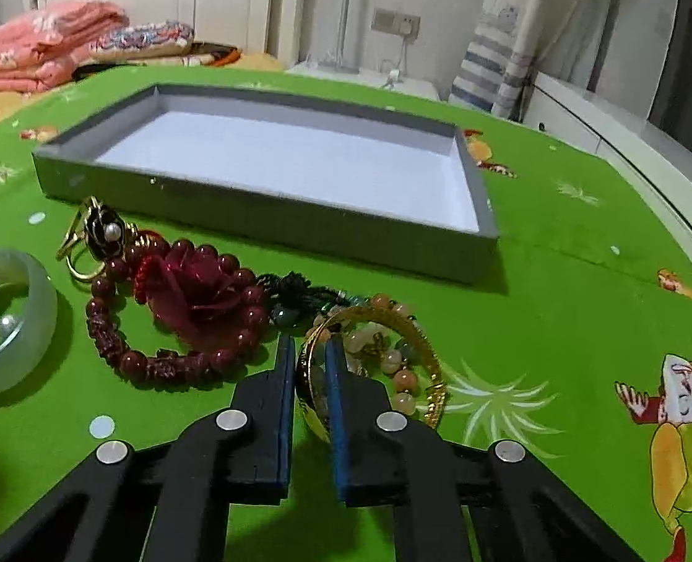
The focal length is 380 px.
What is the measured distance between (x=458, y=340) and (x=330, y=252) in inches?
3.07

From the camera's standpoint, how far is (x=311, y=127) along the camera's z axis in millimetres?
316

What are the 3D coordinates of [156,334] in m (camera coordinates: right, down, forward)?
(-0.079, 0.024, 0.147)

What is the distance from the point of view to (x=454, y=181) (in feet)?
0.902

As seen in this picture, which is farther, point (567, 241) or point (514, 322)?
point (567, 241)

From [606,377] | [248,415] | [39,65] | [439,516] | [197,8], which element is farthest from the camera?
[197,8]

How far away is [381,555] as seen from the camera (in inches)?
3.92

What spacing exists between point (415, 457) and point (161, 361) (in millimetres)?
103

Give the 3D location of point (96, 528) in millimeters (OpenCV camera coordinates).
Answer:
(-36, 39, 40)

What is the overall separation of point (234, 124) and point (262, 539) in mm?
311

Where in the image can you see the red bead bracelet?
[180,340]

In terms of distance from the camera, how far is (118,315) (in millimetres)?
149

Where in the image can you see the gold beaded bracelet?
(403, 340)

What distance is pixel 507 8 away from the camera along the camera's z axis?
32.00 inches

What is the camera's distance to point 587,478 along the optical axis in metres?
0.122

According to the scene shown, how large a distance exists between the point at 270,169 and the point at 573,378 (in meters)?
0.228

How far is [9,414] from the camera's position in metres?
0.100

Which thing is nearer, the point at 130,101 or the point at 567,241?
the point at 567,241

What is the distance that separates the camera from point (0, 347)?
0.331 ft
